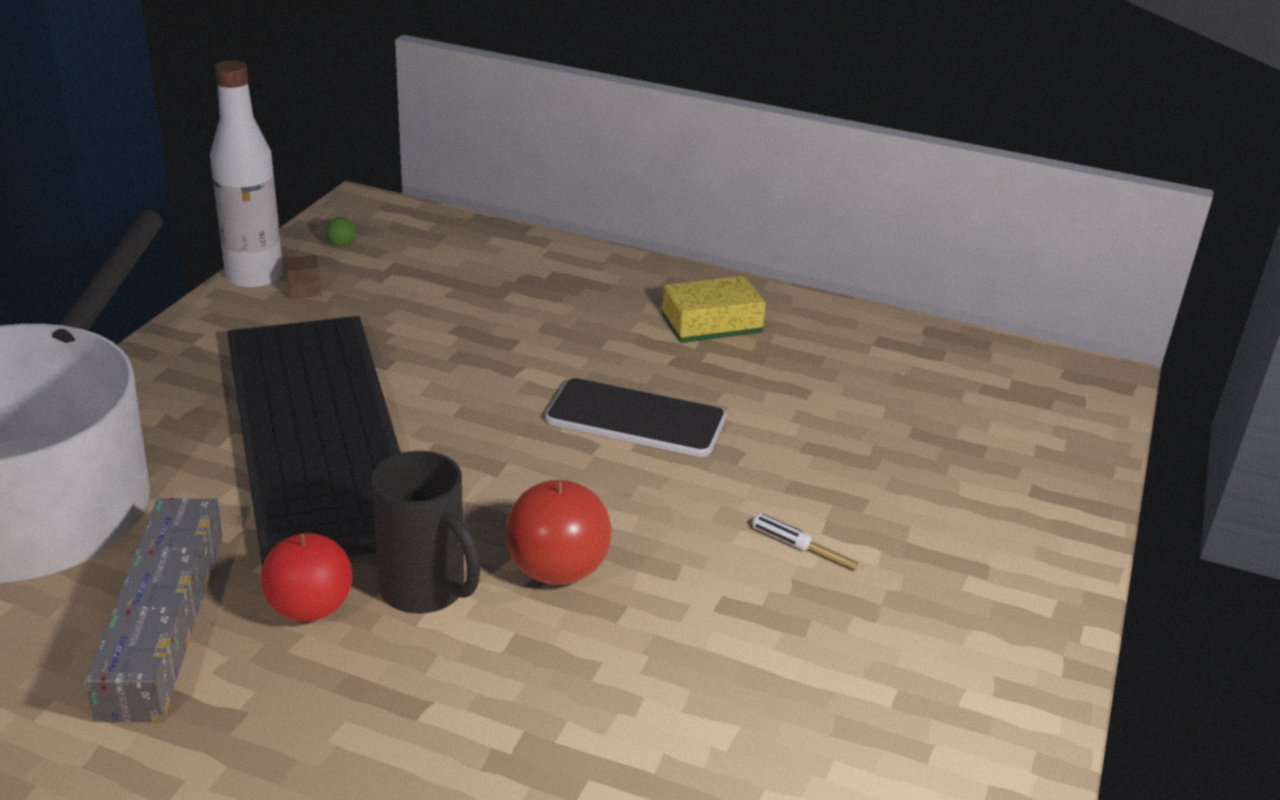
Say the depth of the ball at (340,231). Use cm. roughly 154 cm
What's the camera depth reading for the sponge at (713,309)? Use cm. roughly 142 cm
Tell me how far into the scene the bottle at (244,185) sits, measured from the camera. Use cm. roughly 142 cm
Please determine whether pixel (890,468) is closer to the camera than pixel (277,262). yes
How far off is the bottle at (244,185) from pixel (63,322)? Use cm. roughly 29 cm
Quick one: depth of the phone at (637,417)? Use cm. roughly 130 cm
How far back from the lens is pixel (923,201)? Use cm. roughly 161 cm
Let me check the distance from the phone at (637,417) to pixel (382,378). Use cm. roughly 25 cm
